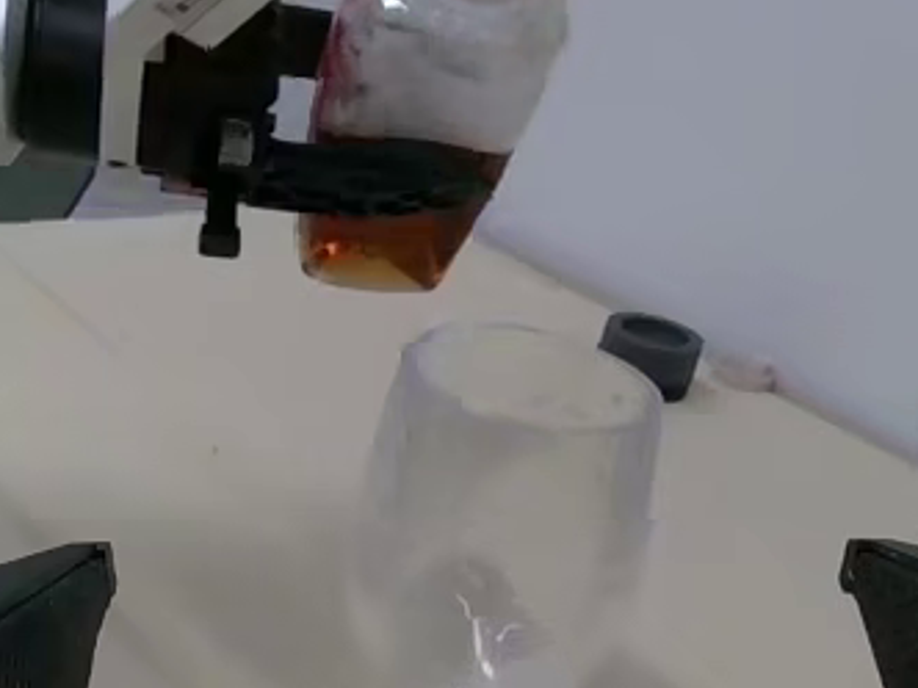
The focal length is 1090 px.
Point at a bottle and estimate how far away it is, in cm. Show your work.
Location: (449, 31)
Edge pixels: (332, 28), (534, 105)
Size in pixels = √((534 − 332)² + (105 − 28)²) = 216 px
Physical size ≈ 5.8 cm
Distance from the camera = focal length × physical size ÷ size in pixels = 1090 × 5.8 ÷ 216 = 29.3 cm
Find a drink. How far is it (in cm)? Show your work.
Location: (349, 252)
Edge pixels: (310, 275), (483, 208)
Size in pixels = √((483 − 310)² + (275 − 208)²) = 186 px
Physical size ≈ 5.9 cm
Distance from the camera = focal length × physical size ÷ size in pixels = 1090 × 5.9 ÷ 186 = 34.6 cm
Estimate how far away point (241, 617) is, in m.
0.415
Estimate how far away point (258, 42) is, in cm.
27.9
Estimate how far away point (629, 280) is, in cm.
77.6
